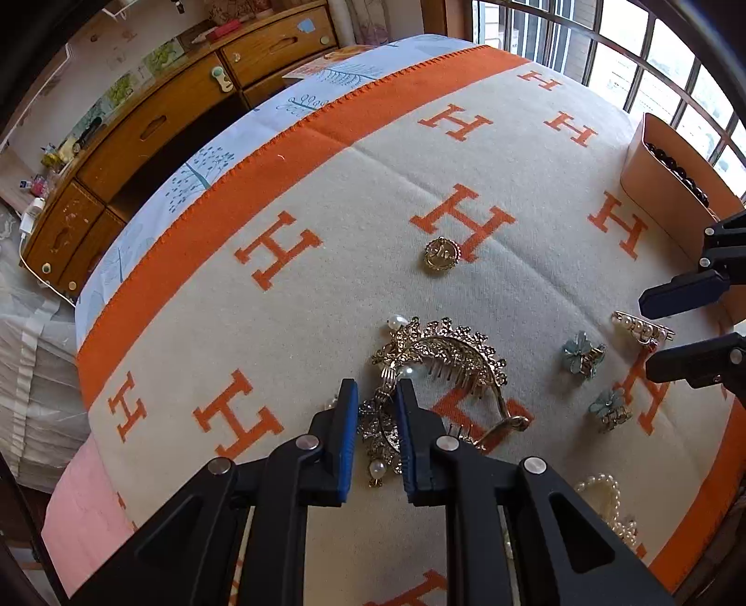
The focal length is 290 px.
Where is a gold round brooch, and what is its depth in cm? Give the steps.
Position in the image: (441, 254)
Endpoints: (428, 242), (453, 267)
Size in the image = √((453 - 428)² + (267 - 242)²) = 35 px
Physical size ≈ 1.9 cm
Depth = focal length · physical size / size in the image = 290 · 1.9 / 35 = 15.7 cm
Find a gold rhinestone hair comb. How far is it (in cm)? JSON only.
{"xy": [443, 359], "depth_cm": 13.1}
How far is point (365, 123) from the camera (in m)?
0.20
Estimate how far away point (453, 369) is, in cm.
12.9
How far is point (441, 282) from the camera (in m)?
0.14
